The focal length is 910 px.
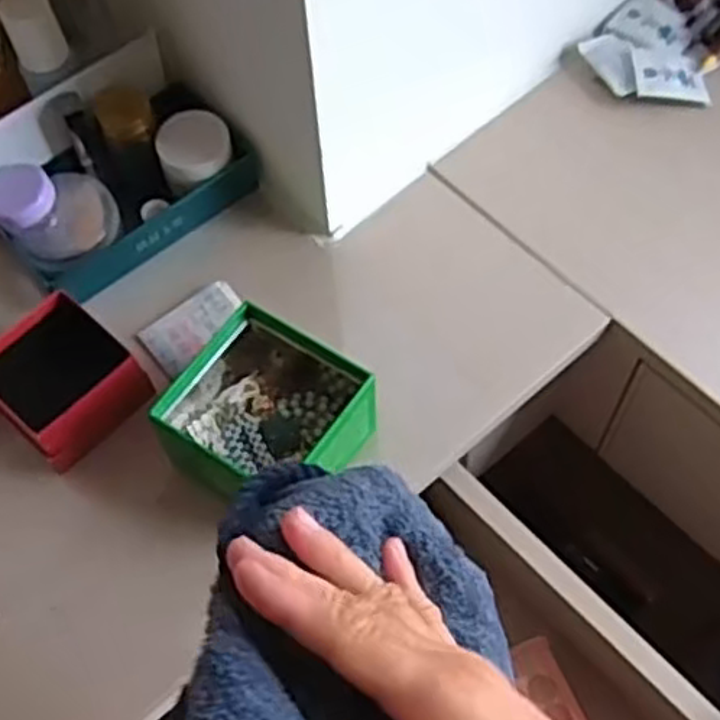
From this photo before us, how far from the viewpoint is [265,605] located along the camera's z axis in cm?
28.0

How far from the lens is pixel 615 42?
78.2cm

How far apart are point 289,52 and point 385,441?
0.264 metres

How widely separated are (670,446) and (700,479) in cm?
3.5

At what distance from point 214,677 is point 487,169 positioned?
53.3cm

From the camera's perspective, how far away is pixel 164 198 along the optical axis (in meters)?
0.724

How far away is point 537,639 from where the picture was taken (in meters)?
0.640

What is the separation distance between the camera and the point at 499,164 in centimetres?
72.8

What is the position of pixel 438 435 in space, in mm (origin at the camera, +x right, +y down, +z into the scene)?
(57, 58, 660)

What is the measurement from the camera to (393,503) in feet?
1.097

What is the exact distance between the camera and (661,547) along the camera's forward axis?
3.509ft

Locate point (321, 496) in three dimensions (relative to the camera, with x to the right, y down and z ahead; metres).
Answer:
(-0.014, 0.052, 0.333)

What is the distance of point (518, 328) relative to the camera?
2.242ft

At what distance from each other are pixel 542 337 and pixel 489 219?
0.106 meters

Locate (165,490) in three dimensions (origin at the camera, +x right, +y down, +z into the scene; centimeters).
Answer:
(-13.0, 9.0, 60.4)

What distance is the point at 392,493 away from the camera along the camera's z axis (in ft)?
1.103
